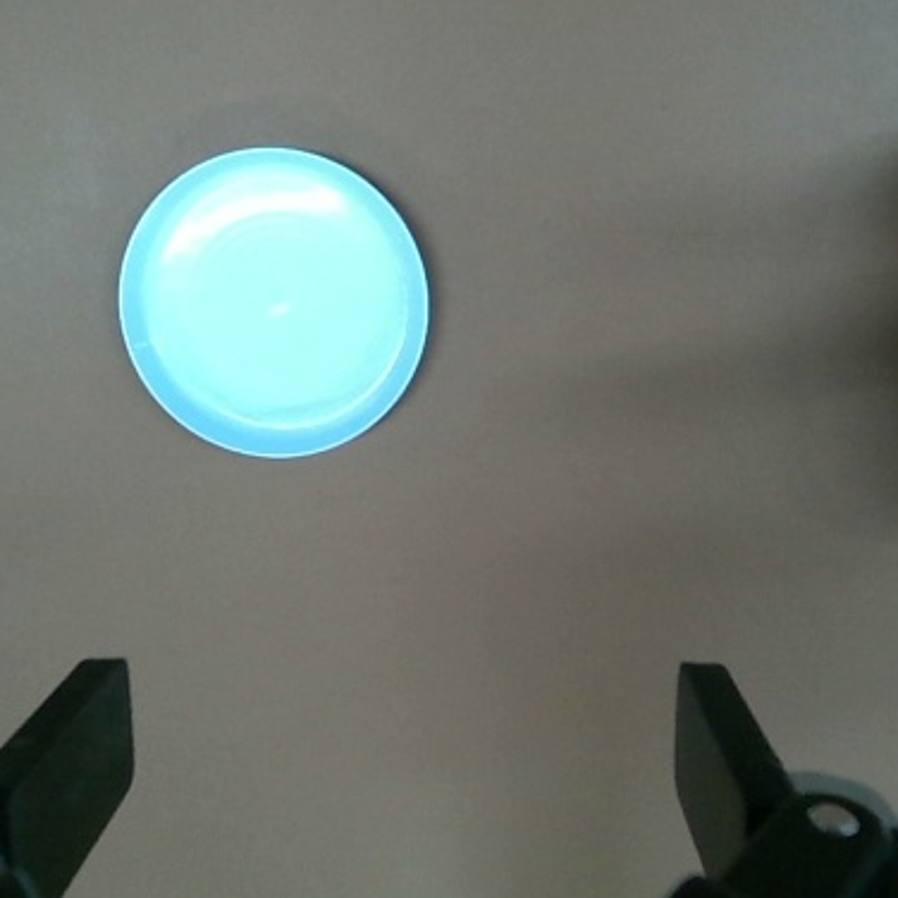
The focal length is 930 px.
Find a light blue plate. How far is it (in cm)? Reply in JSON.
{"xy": [271, 278], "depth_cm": 56.2}
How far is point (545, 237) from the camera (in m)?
0.563
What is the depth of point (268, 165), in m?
0.546
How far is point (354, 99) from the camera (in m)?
0.551
